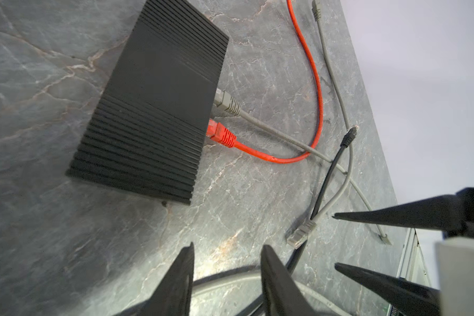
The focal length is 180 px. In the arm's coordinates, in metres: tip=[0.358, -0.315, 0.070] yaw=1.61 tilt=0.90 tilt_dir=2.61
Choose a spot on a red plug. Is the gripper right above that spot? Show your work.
Red plug: at (218, 133)
Where the gripper would land: (183, 242)
Gap right in the picture ≈ 0.017 m
Gap up in the picture ≈ 0.079 m
Picture right, in the arm's axes = (cos(yaw), sin(yaw)) = (cos(1.61), sin(1.61)) = (-0.039, 0.999)
Picture up, in the arm's axes = (-sin(yaw), cos(yaw)) = (-0.999, -0.039)
Move = gap right · picture right + gap up · picture up = 0.017 · (-0.039, 0.999) + 0.079 · (-0.999, -0.039) = (-0.080, 0.014) m
Target = tip + move = (0.358, -0.315) + (-0.080, 0.014) = (0.278, -0.301) m
Length of the move = √((-0.080)² + 0.014²) = 0.081 m
Lined up (within 0.02 m)? 0.081 ≥ 0.02, so no
